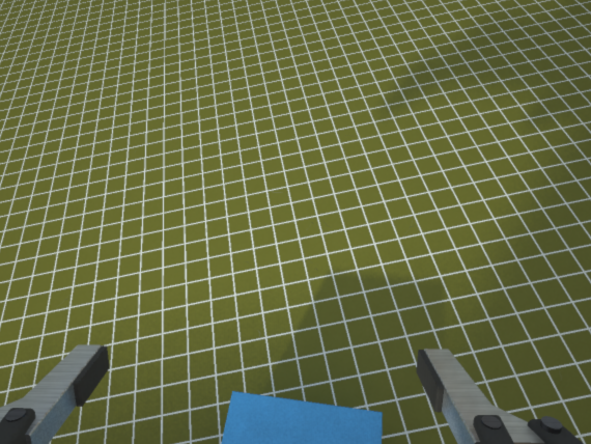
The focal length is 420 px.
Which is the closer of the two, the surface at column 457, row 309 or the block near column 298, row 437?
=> block near column 298, row 437
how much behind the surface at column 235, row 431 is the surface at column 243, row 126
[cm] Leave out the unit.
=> 19.8
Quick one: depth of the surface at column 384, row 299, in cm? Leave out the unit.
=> 28.7
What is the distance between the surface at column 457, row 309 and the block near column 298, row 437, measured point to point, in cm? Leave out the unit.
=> 13.8
